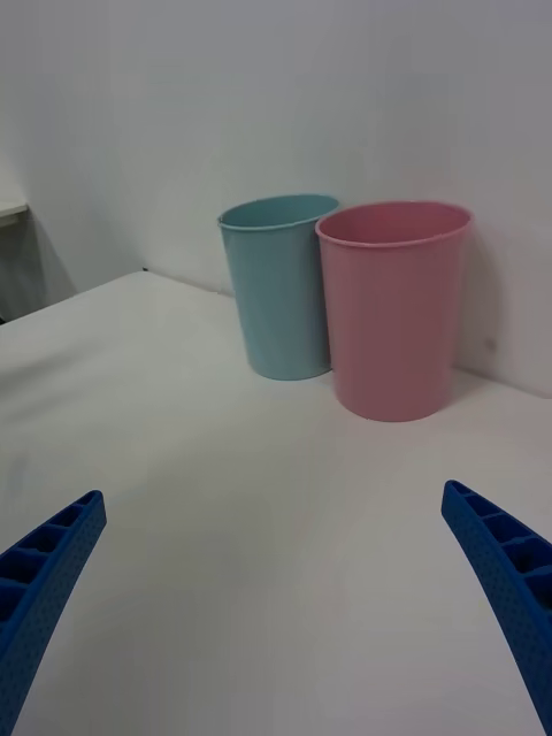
width check, the pink bin at (391, 290) vs 0.23 m: is it wider
Answer yes or no.
no
How far does the pink bin at (391, 290) extend at its longest (metres)? Leave out the unit.
0.262
Determine whether the pink bin at (391, 290) or the light blue bin at (275, 257) is closer to the camera.
pink bin
